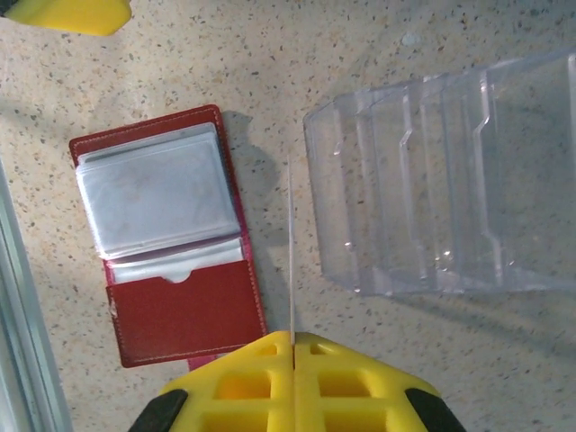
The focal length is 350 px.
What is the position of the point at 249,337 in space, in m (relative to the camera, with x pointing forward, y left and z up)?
(0.229, 0.026, -0.076)

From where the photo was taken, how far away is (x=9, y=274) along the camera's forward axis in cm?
24.6

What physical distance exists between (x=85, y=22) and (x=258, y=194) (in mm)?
128

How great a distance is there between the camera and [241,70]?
22.0 centimetres

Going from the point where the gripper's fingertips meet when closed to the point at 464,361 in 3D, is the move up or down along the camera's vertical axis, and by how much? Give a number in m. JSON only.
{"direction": "down", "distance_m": 0.057}

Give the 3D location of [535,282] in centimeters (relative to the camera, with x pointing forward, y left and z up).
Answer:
(21.5, -15.2, -3.9)

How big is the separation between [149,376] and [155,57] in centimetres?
21.7

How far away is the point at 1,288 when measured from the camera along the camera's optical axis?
244 mm

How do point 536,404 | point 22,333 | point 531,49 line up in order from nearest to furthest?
point 531,49 → point 536,404 → point 22,333

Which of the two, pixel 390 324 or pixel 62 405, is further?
pixel 62 405

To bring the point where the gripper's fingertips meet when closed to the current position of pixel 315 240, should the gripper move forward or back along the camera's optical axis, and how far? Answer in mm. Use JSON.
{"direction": "forward", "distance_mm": 134}

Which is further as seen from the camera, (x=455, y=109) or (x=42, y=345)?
(x=42, y=345)

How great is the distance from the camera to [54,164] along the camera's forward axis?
0.239m

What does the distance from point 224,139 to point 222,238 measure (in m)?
0.063

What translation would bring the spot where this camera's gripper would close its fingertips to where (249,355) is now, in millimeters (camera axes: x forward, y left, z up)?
(-17, 10, 5)

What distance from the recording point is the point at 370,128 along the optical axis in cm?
21.6

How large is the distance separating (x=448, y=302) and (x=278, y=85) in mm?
174

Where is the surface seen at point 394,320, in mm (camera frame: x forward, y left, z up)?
(227, -68, -65)

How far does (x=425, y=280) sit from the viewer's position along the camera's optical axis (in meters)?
0.222

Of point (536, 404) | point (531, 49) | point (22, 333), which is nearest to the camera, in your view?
point (531, 49)

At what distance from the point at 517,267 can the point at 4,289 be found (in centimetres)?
34.2

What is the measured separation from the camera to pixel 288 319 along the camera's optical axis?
23.4cm

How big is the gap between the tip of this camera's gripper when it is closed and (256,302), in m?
0.138

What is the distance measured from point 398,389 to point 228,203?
170 mm

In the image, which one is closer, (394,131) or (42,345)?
(394,131)

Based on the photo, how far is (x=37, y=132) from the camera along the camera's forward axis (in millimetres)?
238

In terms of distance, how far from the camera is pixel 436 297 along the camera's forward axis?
0.223 m
